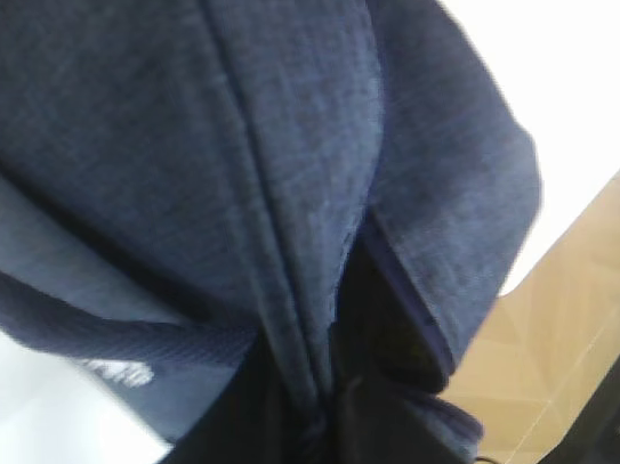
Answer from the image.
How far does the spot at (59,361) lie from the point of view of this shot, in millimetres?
Depth: 281mm.
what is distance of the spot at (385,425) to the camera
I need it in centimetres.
I'd say 8.1cm.
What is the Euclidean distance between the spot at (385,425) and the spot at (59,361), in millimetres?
My estimate is 244mm.
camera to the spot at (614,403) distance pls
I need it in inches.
It's roughly 19.9in from the lens.
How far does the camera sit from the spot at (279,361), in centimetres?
9.8cm.
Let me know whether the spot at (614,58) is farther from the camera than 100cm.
Nope
